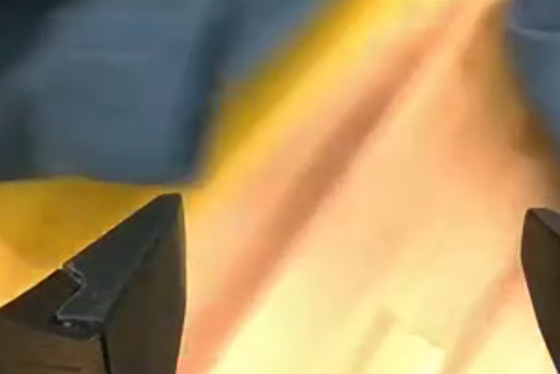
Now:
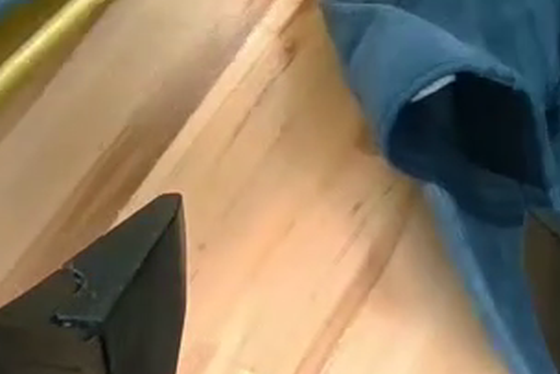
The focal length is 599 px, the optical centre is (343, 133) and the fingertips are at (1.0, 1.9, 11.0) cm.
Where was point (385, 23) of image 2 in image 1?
out of view
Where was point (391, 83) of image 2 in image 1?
out of view
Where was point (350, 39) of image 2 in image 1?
[536, 62]
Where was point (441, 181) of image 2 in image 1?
out of view
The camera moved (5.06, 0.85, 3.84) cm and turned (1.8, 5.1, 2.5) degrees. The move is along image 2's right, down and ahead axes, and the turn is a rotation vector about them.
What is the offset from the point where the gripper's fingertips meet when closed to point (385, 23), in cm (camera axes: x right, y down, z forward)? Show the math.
Match in image 1: out of view, so can't triangulate
Estimated depth ≈ 19.3 cm
Right of the camera = (x - centre x) * depth / focal length = (385 - 343) * 19.3 / 599 = 1.4 cm
Down from the camera = (y - centre y) * depth / focal length = (23 - 133) * 19.3 / 599 = -3.5 cm
From the fingertips = (right, down, depth) - fingertips = (1.4, -3.5, 19.3) - (1.0, 1.9, 11.0) = (0.4, -5.4, 8.3) cm
Is that point where the fingertips would close? no
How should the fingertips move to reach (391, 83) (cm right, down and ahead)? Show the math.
Match in image 1: out of view, so can't triangulate
Estimated depth ≈ 17.8 cm
Right of the camera = (x - centre x) * depth / focal length = (391 - 343) * 17.8 / 599 = 1.4 cm
Down from the camera = (y - centre y) * depth / focal length = (83 - 133) * 17.8 / 599 = -1.5 cm
From the fingertips = (right, down, depth) - fingertips = (1.4, -1.5, 17.8) - (1.0, 1.9, 11.0) = (0.4, -3.4, 6.8) cm
Is that point where the fingertips would close? no
